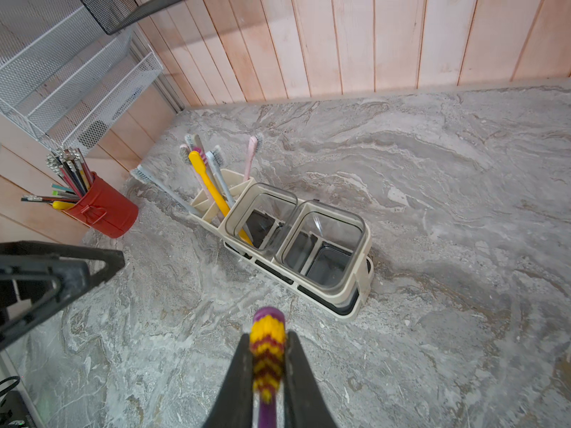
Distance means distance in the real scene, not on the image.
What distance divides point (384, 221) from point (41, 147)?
0.75 m

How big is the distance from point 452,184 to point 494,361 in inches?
7.80

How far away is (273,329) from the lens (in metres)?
0.09

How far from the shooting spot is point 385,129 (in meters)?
0.43

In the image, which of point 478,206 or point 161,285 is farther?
point 161,285

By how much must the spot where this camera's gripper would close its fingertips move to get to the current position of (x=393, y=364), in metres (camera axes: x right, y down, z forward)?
(0.120, 0.100, 0.170)

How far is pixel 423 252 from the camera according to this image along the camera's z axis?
1.022 ft

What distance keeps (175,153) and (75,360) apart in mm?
473

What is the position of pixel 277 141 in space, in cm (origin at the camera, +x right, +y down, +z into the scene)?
(-2.0, -14.7, 51.8)

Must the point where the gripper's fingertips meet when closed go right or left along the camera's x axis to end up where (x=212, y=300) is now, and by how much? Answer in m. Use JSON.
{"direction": "left", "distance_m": 0.113}

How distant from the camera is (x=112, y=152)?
64.5 cm

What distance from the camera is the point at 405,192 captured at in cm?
35.9

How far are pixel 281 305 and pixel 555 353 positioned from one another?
27.0 centimetres

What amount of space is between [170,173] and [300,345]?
61.8 cm

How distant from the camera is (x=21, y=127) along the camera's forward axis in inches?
17.63

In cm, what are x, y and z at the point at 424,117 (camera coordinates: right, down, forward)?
(23.2, -15.2, 41.6)

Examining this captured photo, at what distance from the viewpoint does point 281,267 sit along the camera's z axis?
0.25 metres

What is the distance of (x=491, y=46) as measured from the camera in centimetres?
38.7

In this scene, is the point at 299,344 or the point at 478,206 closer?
the point at 299,344

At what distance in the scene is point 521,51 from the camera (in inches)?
14.91

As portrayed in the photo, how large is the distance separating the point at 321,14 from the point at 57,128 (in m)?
0.62

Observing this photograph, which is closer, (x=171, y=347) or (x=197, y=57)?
(x=171, y=347)

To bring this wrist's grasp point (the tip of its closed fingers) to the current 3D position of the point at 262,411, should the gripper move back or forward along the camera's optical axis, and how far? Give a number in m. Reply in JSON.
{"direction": "back", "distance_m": 0.018}

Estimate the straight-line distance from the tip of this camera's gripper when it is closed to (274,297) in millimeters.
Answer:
259

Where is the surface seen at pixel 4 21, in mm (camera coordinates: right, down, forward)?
(-544, -347, 421)

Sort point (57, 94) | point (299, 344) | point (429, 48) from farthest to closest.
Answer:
point (57, 94) → point (429, 48) → point (299, 344)

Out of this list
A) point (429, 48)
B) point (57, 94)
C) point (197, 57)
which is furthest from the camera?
point (197, 57)
